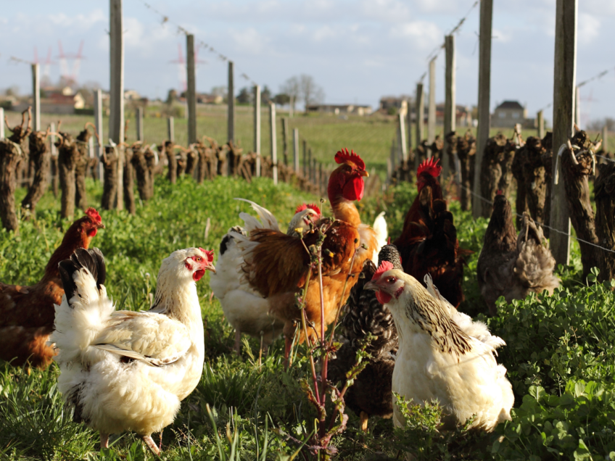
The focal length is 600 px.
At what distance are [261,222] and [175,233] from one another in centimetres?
331

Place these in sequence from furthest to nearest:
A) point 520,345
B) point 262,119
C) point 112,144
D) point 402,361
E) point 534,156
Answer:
point 262,119
point 112,144
point 534,156
point 520,345
point 402,361

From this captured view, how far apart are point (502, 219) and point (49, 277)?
3.54 metres

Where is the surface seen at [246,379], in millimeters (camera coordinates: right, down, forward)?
(-401, 995, 4055)

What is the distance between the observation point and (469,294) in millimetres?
5421

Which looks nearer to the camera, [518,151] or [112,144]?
[518,151]

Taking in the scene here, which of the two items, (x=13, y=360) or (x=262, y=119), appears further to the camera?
(x=262, y=119)

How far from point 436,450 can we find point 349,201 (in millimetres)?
2894

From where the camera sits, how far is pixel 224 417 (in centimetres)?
364

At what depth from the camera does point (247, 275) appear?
5033 millimetres

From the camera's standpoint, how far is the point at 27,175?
630 inches

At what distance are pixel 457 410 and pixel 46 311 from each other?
9.89ft

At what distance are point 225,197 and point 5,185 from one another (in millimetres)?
5880

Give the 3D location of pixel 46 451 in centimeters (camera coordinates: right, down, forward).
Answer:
(-137, 117, 327)

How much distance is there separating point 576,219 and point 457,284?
1.06 m

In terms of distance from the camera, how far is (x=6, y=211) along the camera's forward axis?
709 cm

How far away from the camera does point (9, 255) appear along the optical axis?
20.3 feet

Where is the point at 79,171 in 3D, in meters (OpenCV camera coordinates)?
(-3.39, -0.88, 9.22)

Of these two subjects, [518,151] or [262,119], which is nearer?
[518,151]

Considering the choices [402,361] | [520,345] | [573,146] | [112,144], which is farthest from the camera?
[112,144]

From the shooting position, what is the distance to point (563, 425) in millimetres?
2361

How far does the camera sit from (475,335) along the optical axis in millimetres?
3361

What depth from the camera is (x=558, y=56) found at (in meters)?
4.81
